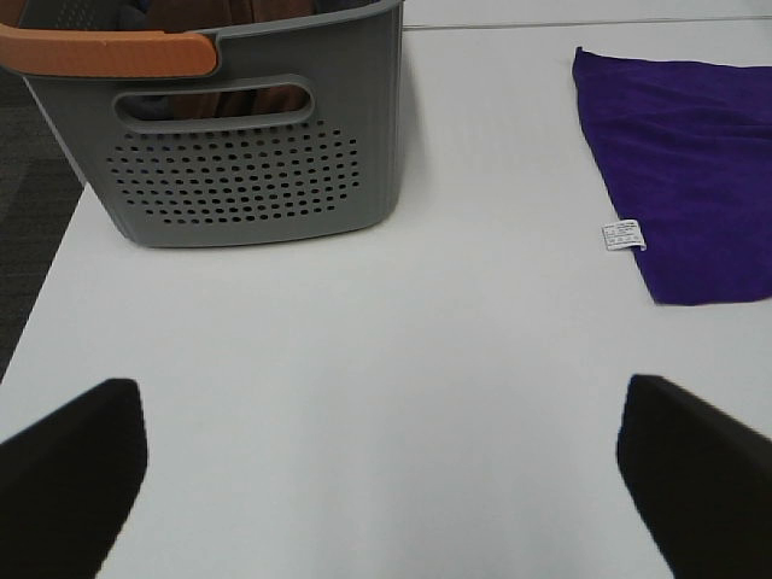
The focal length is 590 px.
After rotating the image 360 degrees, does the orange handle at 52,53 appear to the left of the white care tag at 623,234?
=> Yes.
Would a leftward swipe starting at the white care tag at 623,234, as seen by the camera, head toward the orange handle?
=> Yes.
